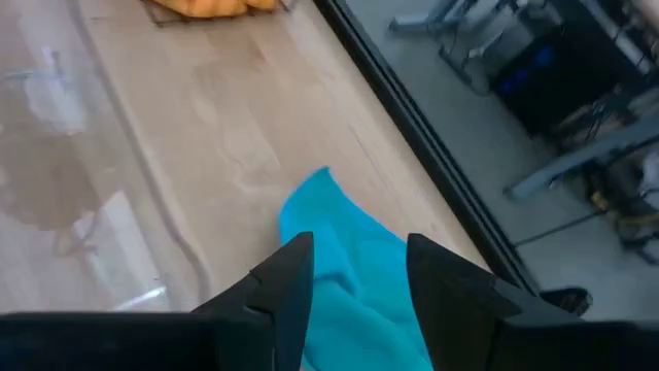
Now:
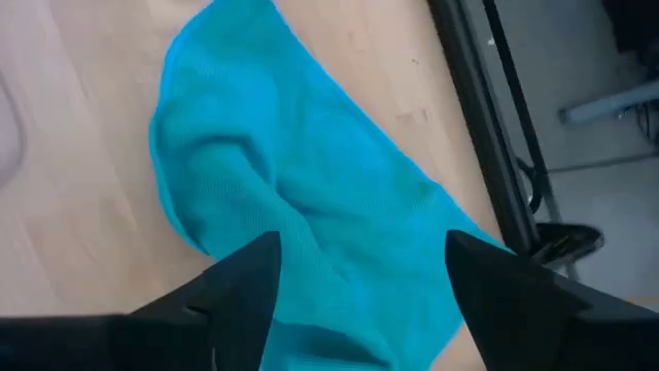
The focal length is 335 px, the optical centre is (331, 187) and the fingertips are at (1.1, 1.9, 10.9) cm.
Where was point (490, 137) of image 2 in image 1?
[481, 229]
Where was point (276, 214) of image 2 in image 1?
[378, 327]
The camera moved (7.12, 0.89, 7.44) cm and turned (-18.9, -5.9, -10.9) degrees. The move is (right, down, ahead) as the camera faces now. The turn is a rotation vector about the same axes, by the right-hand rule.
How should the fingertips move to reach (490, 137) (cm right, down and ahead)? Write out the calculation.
In image 1: (481, 229)
Lens distortion: small
With the camera's turn undone = (481, 229) rotated by (18.9, 5.9, 10.9) degrees = (524, 150)
Parallax in x = 524 - 490 = 34 px
Pixels from centre = 524 - 331 = 193 px
Depth = (focal length * move right - pixels from centre * move ahead) / parallax = (335 * 7.12 - 193 * 7.44) / 34 = (2385.2 - 1435.92) / 34 = 949.28 / 34 = 27.9 cm
Right of the camera = (x - centre x) * depth / focal length = (490 - 331) * 27.9 / 335 = 13.2 cm
Down from the camera = (y - centre y) * depth / focal length = (137 - 187) * 27.9 / 335 = -4.2 cm
From the fingertips = (right, down, depth) - fingertips = (13.2, -4.2, 27.9) - (1.1, 1.9, 10.9) = (12.1, -6.1, 17.0) cm
Is that point where the fingertips would close? no
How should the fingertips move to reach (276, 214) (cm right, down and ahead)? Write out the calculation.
In image 1: (378, 327)
Lens distortion: small
With the camera's turn undone = (378, 327) rotated by (18.9, 5.9, 10.9) degrees = (393, 220)
Parallax in x = 393 - 276 = 117 px
Pixels from centre = 393 - 331 = 62 px
Depth = (focal length * move right - pixels from centre * move ahead) / parallax = (335 * 7.12 - 62 * 7.44) / 117 = (2385.2 - 461.28) / 117 = 1923.92 / 117 = 16.4 cm
Right of the camera = (x - centre x) * depth / focal length = (276 - 331) * 16.4 / 335 = -2.7 cm
Down from the camera = (y - centre y) * depth / focal length = (214 - 187) * 16.4 / 335 = 1.3 cm
From the fingertips = (right, down, depth) - fingertips = (-2.7, 1.3, 16.4) - (1.1, 1.9, 10.9) = (-3.8, -0.6, 5.5) cm
Is that point where the fingertips would close? no
